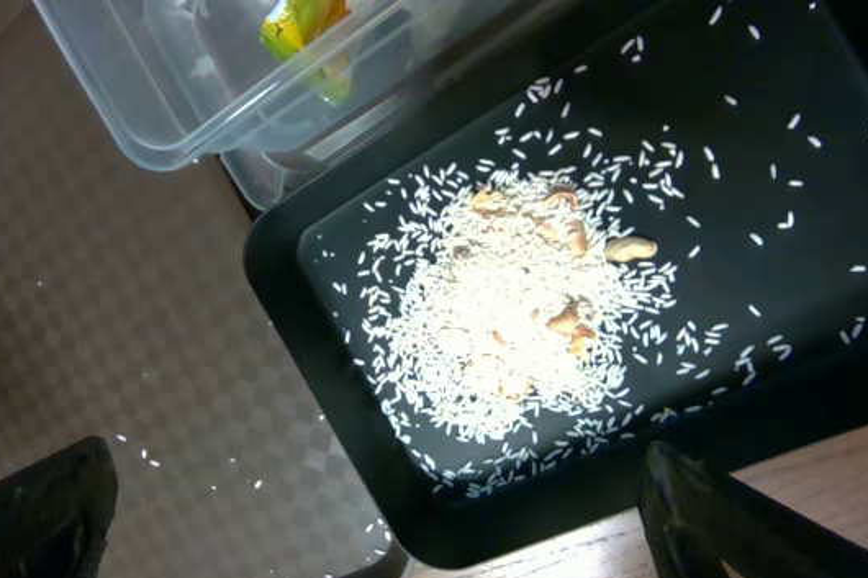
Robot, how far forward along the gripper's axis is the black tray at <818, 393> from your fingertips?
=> Approximately 10.9 cm.
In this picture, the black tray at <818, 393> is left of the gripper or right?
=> It's right for the black tray at <818, 393>.
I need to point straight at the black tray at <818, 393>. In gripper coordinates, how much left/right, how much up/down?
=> The gripper should go 18.3 cm right and 5.6 cm down.
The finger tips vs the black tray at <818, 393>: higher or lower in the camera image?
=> In the camera image, the finger tips appear lower than the black tray at <818, 393>.
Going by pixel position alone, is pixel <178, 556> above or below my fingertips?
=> Pixel <178, 556> appears below the fingertips in the image.
